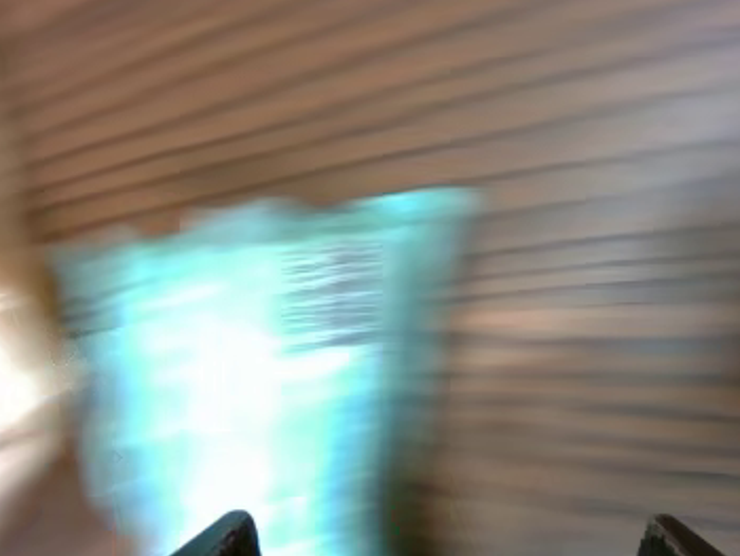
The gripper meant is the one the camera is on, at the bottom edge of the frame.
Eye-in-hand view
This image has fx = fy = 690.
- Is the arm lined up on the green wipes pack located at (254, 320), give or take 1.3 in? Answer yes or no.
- No
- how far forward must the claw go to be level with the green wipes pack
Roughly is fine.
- 3 in
